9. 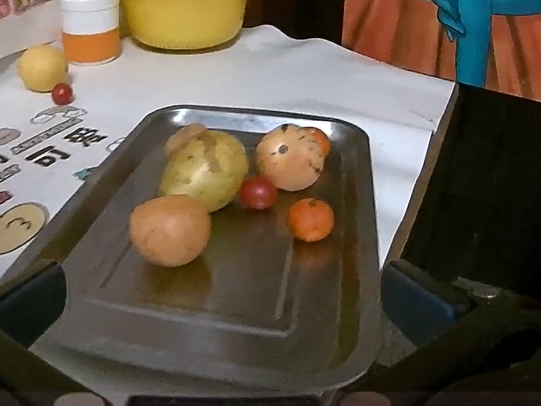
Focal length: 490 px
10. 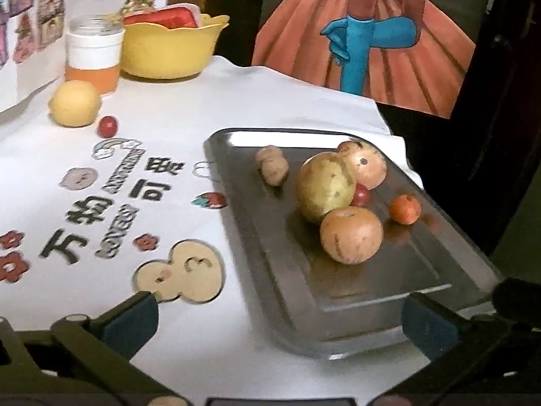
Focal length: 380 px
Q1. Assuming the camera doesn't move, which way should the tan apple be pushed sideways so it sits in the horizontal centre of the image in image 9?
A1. right

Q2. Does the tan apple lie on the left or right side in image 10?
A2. right

